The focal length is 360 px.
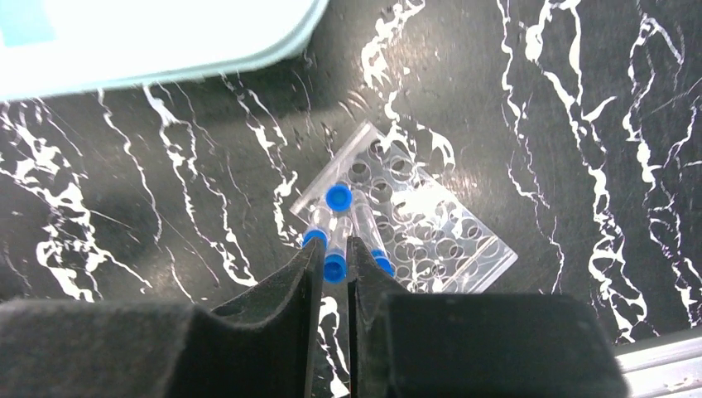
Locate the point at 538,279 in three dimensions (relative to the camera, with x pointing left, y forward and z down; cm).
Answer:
(-14.3, 27.4, 5.9)

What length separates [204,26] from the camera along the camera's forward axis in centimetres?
10.2

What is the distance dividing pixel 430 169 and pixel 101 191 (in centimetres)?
24.4

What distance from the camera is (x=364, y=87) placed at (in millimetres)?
244

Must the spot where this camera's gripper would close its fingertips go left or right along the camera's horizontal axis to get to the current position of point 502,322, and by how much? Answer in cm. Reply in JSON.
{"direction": "right", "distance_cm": 2.2}

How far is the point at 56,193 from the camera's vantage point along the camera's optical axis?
0.27m

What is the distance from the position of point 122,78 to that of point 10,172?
243 millimetres

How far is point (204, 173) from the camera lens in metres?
0.26

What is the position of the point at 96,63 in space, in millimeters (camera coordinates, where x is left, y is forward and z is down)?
(75, 104, -41)

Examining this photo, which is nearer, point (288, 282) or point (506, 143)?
point (288, 282)

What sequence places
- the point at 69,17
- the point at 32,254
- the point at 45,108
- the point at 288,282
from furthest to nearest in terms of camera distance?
the point at 32,254
the point at 45,108
the point at 69,17
the point at 288,282

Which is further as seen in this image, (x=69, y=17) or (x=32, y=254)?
(x=32, y=254)

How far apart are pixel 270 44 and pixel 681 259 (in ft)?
1.08

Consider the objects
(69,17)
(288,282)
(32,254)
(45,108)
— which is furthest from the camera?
(32,254)

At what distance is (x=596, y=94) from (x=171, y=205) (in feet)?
1.02

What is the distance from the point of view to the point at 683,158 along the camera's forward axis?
0.820 ft

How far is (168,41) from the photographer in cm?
10.2

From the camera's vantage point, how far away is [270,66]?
242mm

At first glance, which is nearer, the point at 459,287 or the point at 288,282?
the point at 288,282

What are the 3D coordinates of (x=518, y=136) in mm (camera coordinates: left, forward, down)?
(-116, 249, -46)

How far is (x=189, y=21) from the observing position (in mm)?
229

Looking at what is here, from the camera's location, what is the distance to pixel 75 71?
4.12 inches

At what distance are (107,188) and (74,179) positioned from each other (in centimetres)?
2.5

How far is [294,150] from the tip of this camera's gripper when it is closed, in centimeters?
12.3

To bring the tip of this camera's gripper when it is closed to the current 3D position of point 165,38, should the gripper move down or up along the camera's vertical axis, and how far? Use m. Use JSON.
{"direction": "up", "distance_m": 0.065}

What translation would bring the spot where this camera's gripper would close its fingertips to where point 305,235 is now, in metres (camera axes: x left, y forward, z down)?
(0.023, 0.092, 0.004)

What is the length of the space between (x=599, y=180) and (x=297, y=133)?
0.716ft
